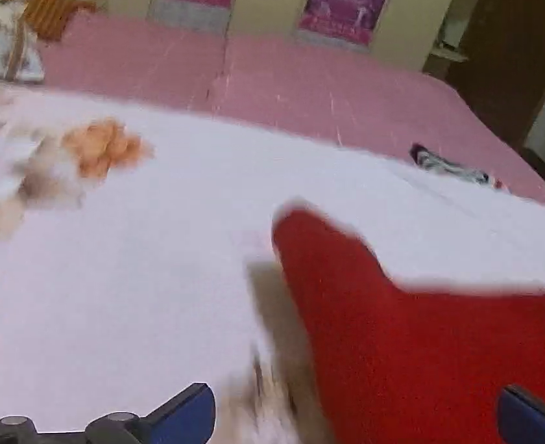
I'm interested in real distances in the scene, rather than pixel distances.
### Kindly provide the distance between pixel (544, 91) and pixel (270, 173). Round it.
Roughly 346 centimeters in a straight line.

### Pixel (219, 433) is how far from the camera? Round it.
Approximately 18 centimeters.

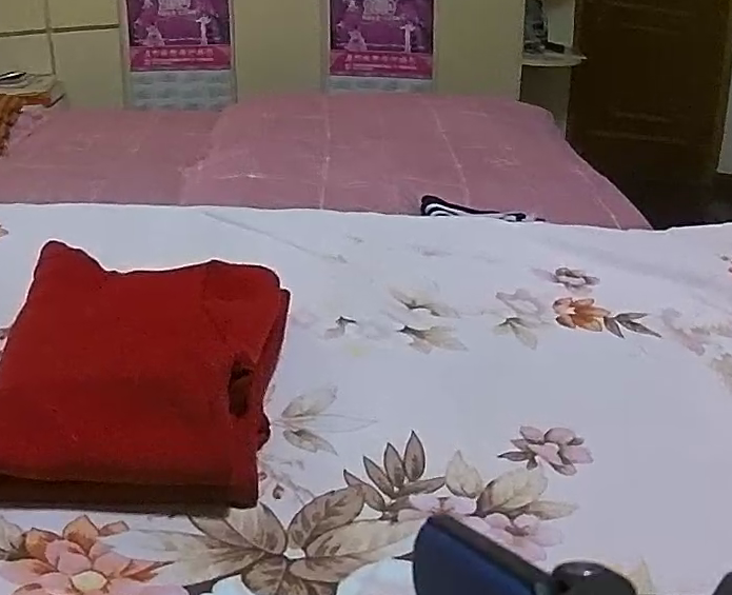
### Kindly provide the distance between pixel (354, 379) and pixel (18, 7). Round it.
Roughly 267 centimeters in a straight line.

### Pixel (575, 132) is how far from the camera? Round it.
Approximately 344 centimeters.

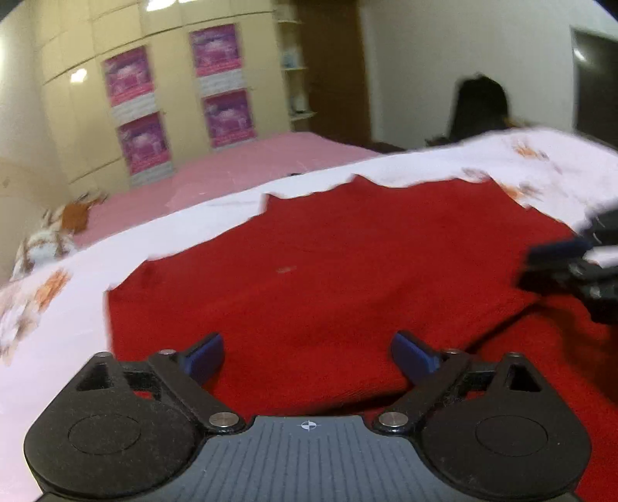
### Kindly provide the distance between pixel (157, 113) and pixel (284, 326). Round it.
Roughly 242 centimeters in a straight line.

### Pixel (157, 113) is how far from the camera? Round it.
Approximately 184 centimeters.

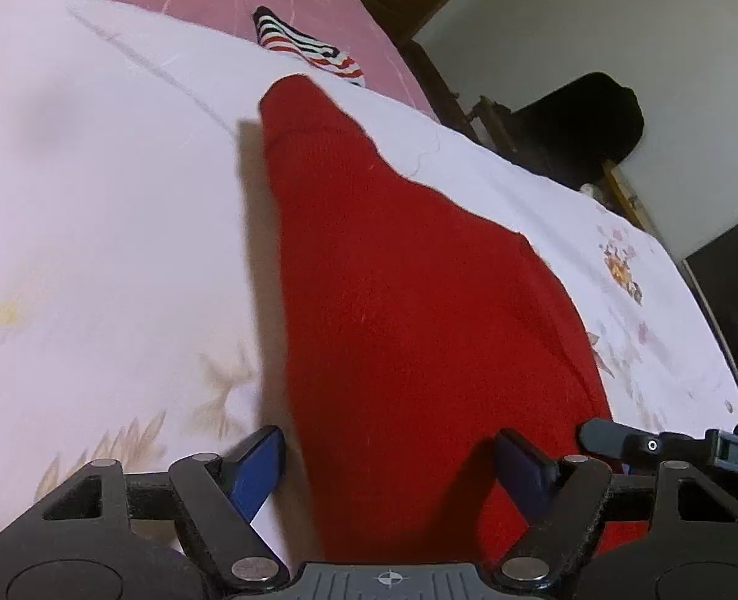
### Kindly provide the distance between pixel (84, 421) and pixel (412, 10). Round it.
Roughly 347 centimeters in a straight line.

### Pixel (141, 238) is how far from the camera? Round it.
Approximately 16 centimeters.

